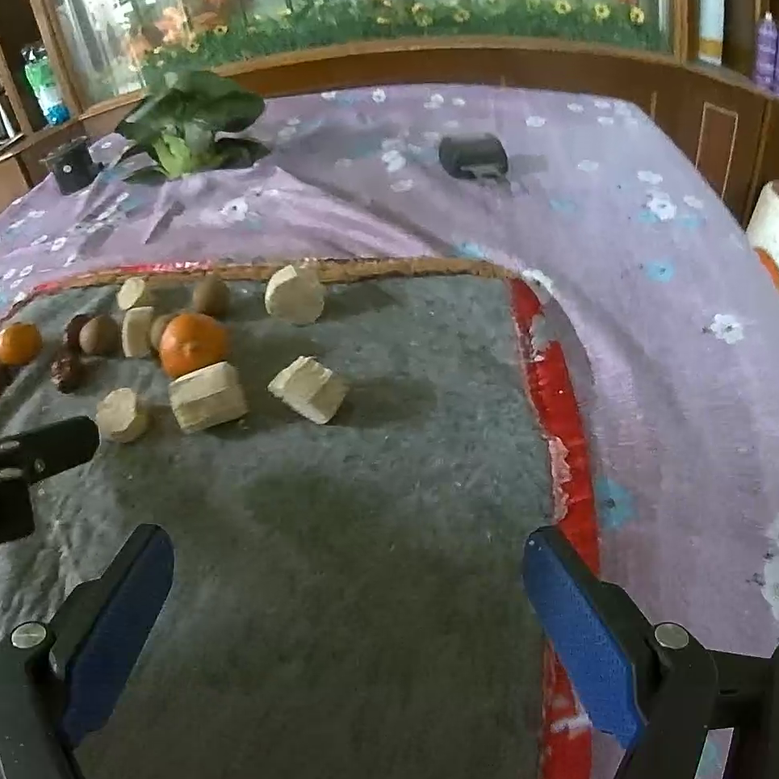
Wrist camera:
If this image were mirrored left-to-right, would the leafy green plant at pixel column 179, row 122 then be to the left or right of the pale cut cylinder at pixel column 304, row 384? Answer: right
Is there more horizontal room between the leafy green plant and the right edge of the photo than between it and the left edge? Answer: yes
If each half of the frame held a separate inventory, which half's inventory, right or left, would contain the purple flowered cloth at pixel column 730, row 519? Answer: right
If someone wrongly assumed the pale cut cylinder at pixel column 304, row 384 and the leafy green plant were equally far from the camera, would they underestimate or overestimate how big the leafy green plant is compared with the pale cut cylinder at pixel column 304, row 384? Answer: underestimate
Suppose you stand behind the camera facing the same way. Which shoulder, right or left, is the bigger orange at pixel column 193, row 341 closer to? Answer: left
